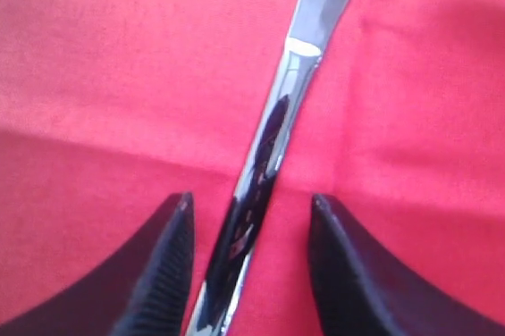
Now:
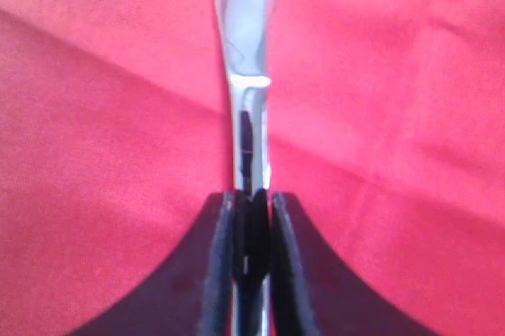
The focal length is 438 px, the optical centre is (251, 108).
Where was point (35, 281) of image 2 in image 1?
out of view
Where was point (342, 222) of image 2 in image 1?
hidden
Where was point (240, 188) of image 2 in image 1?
moved
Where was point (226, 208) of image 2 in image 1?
on the gripper
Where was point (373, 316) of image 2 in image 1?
on the gripper
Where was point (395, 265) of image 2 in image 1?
hidden
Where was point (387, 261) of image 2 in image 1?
hidden
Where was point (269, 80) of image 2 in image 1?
moved
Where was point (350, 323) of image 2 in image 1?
on the gripper
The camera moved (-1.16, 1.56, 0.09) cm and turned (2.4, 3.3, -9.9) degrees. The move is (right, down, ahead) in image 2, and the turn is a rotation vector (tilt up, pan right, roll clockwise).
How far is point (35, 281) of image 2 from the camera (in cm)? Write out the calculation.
Same point in image 1: out of view, so can't triangulate
Estimated depth ~ 11.5 cm
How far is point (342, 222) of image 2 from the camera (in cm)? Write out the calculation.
Same point in image 1: hidden, so can't triangulate
Estimated depth ~ 12.3 cm
